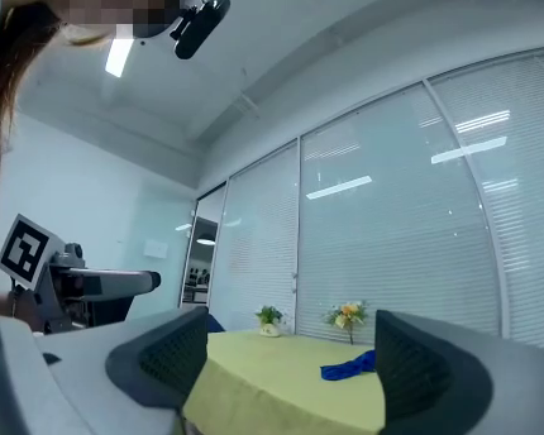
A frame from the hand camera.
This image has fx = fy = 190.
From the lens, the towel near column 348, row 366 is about 19.2 inches away.
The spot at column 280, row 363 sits 23.4 inches from the camera.
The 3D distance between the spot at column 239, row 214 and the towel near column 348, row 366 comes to 62.5 inches.
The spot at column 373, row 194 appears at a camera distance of 39.1 inches.
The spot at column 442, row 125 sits 30.6 inches from the camera.
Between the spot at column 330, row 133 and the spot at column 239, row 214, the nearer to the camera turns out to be the spot at column 330, row 133.
